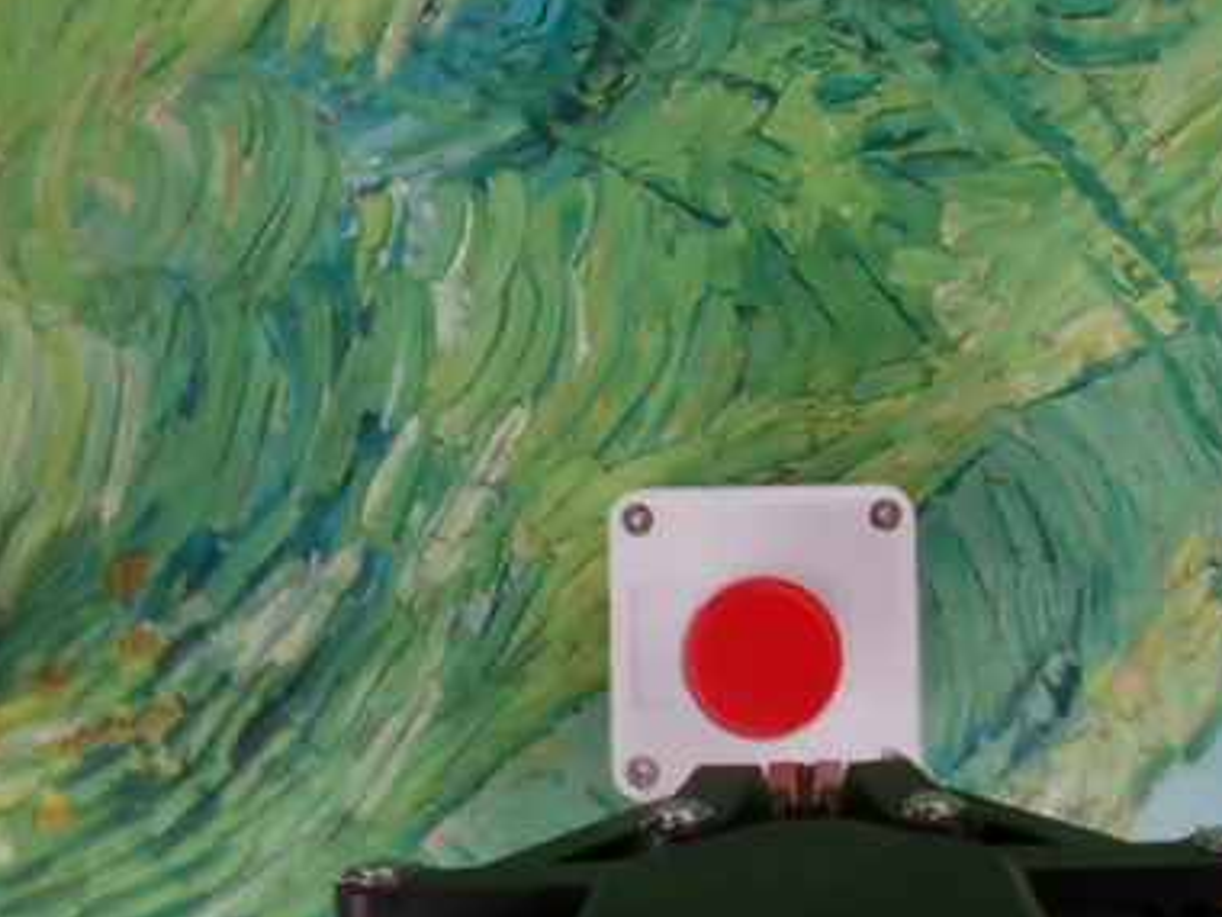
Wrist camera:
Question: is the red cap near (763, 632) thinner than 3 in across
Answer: yep

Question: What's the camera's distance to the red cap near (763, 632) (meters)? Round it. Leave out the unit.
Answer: 0.31

